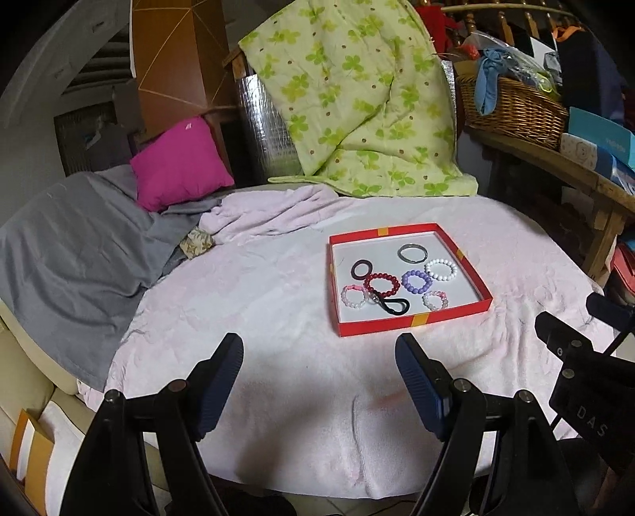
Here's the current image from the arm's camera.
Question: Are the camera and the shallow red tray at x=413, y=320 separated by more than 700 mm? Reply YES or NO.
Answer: NO.

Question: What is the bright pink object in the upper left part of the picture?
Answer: A cushion

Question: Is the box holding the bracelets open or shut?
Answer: The box is open, with its contents showing.

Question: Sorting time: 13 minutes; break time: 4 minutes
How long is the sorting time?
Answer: The sorting time is 13 minutes.

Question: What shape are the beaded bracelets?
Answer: The beaded bracelets are round, like rings.

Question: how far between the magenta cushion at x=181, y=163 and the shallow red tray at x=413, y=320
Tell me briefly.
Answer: roughly 892 mm

